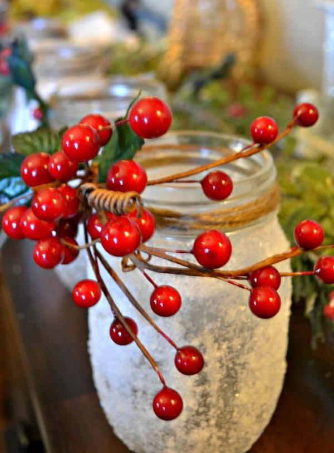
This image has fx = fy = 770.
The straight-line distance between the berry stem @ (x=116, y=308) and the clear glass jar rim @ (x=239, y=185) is 8.5 cm.
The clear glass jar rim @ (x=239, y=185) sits 35.3 cm from the camera.
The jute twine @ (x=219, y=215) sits 33.9 cm from the camera.
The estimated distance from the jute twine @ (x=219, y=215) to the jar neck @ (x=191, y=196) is 2.6 cm.
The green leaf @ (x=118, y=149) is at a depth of 35.7 cm.
